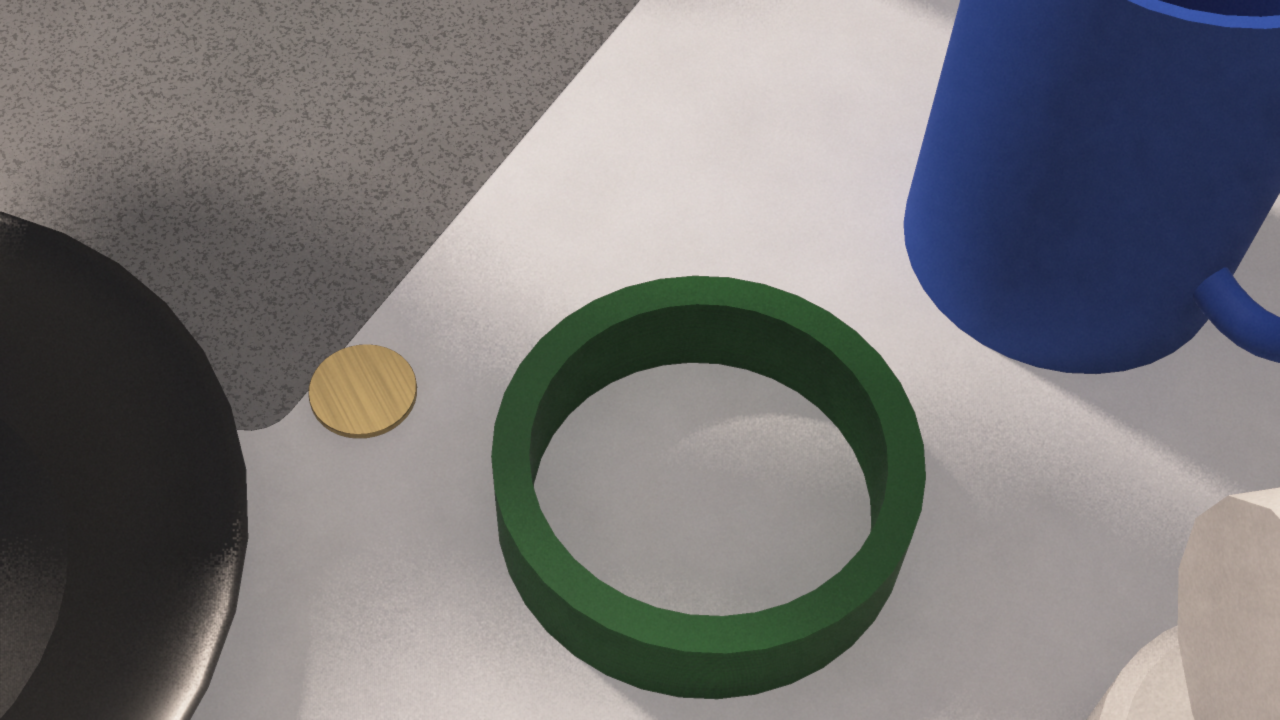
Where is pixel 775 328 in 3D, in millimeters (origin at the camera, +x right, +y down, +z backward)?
(31, -7, -364)

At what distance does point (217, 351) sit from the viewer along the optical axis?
0.380 m

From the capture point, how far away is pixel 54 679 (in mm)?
327

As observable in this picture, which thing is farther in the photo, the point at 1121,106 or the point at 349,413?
the point at 349,413

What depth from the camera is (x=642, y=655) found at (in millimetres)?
323

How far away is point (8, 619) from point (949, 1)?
29.1 centimetres

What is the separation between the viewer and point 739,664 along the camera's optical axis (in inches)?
12.68

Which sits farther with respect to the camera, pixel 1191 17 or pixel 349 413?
pixel 349 413

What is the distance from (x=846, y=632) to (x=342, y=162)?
0.179 metres

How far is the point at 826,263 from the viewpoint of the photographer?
1.312 feet

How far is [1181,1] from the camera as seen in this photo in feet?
1.248

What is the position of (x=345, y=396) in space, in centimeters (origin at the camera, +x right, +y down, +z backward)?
(-6.8, 0.8, -37.2)

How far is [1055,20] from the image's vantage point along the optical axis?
1.007ft

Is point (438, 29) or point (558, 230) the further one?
point (438, 29)

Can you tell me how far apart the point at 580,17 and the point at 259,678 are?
0.203 meters

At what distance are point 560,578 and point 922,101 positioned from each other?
18.0 cm

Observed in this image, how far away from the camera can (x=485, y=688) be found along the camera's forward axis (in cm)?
33.6
